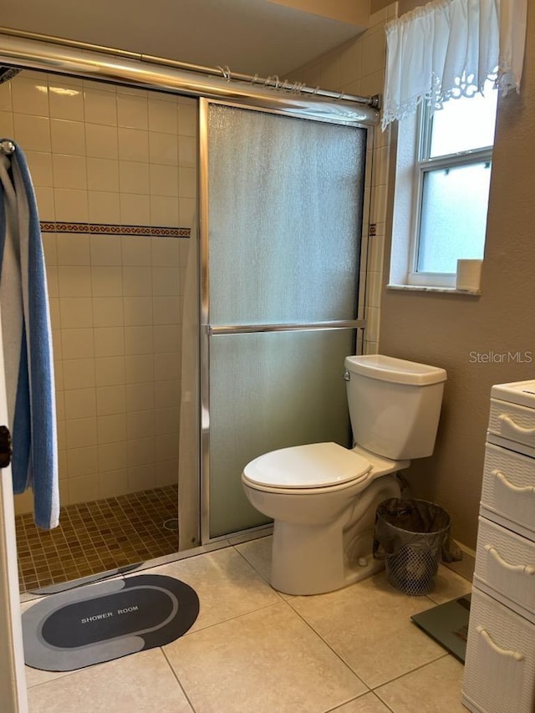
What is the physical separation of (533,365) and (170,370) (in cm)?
189

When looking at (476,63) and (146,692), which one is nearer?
(146,692)

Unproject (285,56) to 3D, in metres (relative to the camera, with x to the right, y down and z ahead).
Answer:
(0.09, -1.47, 2.61)

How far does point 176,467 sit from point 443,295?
1.83 m

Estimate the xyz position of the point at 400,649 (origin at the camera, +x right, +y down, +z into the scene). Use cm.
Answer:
(43, 94, 171)

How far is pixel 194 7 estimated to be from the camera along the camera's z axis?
211 cm

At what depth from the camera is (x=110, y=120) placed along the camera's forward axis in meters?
2.66

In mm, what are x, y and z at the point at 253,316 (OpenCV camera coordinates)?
(-57, -167, 2227)

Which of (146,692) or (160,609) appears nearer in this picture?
(146,692)

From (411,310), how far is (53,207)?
5.78 ft

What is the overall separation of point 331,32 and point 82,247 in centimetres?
153

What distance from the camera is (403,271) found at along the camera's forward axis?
235 cm

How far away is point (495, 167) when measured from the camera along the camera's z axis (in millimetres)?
1845

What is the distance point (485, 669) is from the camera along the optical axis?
1.40 m

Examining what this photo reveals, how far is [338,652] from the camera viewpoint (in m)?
1.69

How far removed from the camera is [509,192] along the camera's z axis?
1.81 metres

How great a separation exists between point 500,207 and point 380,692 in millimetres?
1580

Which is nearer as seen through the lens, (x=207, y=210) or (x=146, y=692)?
(x=146, y=692)

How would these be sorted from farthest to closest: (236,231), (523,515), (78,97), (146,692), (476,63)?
(78,97) > (236,231) > (476,63) > (146,692) > (523,515)

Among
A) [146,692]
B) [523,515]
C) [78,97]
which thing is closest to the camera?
[523,515]

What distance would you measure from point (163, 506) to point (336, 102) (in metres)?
2.14

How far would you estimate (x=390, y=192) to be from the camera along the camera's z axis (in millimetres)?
2303

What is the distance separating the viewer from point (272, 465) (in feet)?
6.45
